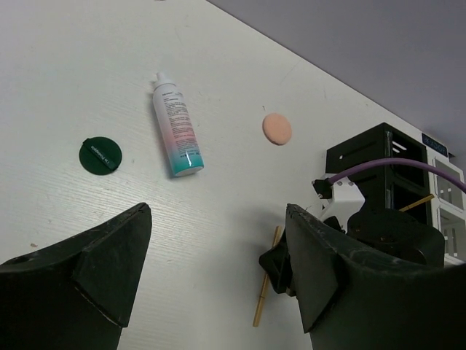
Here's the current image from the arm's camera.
If the peach puff seen at (277, 128) got shoved away from the tan stick seen at (419, 203), would it move to the right from the camera's view? Format: JSON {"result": "no"}
Nudging the tan stick seen at (419, 203) so it sits further from the image's vertical centre line means moving it which way, left or right? Format: JSON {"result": "right"}
If the peach puff seen at (277, 128) were moved to the other side of the white tube seen at (177, 125), which way would it travel in the picture, right or left? Format: JSON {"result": "left"}
